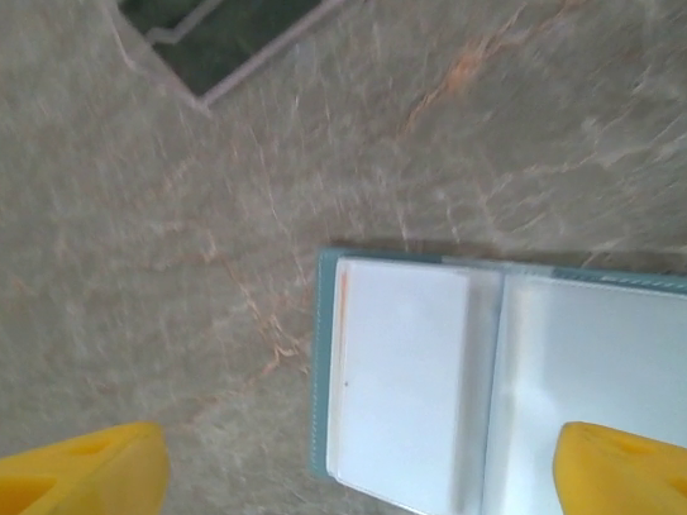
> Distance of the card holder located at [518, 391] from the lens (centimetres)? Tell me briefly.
Along the camera's viewing axis, the card holder located at [518, 391] is 17cm out.
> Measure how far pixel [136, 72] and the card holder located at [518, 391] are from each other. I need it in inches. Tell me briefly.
The direct distance between pixel [136, 72] and the card holder located at [518, 391] works out to 11in.
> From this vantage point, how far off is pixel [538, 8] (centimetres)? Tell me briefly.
The camera sees pixel [538, 8] at a depth of 17cm.
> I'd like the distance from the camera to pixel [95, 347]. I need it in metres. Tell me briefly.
Pixel [95, 347] lies at roughly 0.34m from the camera.
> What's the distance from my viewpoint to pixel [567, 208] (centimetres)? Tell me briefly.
In this image, the depth of pixel [567, 208] is roughly 17cm.
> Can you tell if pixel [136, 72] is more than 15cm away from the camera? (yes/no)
Yes
